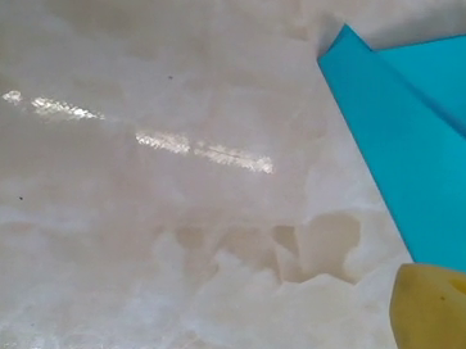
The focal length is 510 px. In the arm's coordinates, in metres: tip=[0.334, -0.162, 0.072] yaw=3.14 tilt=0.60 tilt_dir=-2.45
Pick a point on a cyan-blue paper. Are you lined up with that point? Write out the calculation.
Cyan-blue paper: pixel (424, 107)
Spot straight below the gripper: (95, 202)
Offset right in the picture ~ 0.131 m
Offset up in the picture ~ 0.023 m
Picture right, in the arm's axes = (cos(yaw), sin(yaw)) = (cos(3.14), sin(3.14)) = (-1.000, 0.002)
Picture up, in the arm's axes = (-sin(yaw), cos(yaw)) = (-0.002, -1.000)
Move = offset right * picture right + offset up * picture up = 0.131 * (-1.000, 0.002) + 0.023 * (-0.002, -1.000) = (-0.131, -0.023) m
Target = tip + move = (0.334, -0.162) + (-0.131, -0.023) = (0.203, -0.185) m
Length of the move = sqrt((-0.131)**2 + (-0.023)**2) = 0.133 m
Lined up (within 0.02 m)? 0.133 >= 0.02, so no
